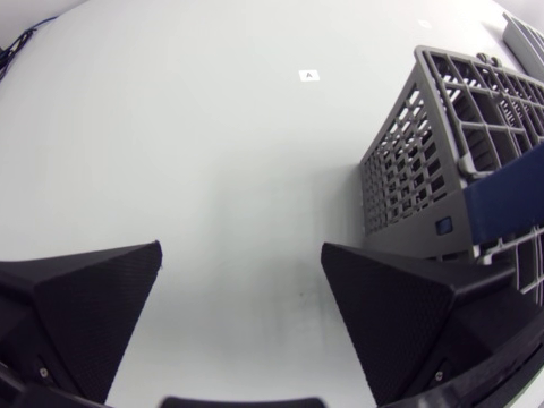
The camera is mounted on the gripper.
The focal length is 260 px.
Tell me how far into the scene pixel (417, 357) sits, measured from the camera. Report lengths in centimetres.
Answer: 4.9 centimetres
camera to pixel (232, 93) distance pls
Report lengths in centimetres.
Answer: 21.5 centimetres
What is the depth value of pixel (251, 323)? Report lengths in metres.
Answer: 0.167 metres
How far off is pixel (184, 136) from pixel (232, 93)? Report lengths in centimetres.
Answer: 6.0 centimetres
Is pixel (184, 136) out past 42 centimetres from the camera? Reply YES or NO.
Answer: NO
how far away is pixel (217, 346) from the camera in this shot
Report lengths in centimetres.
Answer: 16.2 centimetres
